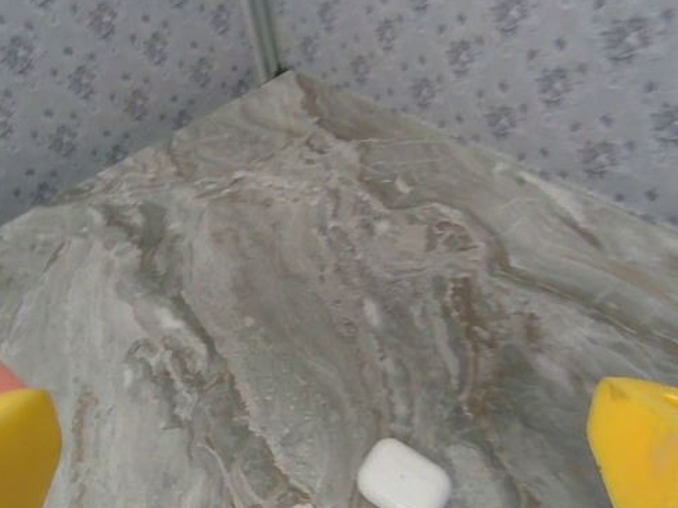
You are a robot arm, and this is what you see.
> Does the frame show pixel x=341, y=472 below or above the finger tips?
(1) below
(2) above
1
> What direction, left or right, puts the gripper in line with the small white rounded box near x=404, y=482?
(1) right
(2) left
1
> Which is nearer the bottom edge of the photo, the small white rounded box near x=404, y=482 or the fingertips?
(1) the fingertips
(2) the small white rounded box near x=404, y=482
2
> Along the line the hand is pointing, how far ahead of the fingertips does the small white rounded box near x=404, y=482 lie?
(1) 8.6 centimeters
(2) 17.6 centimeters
2
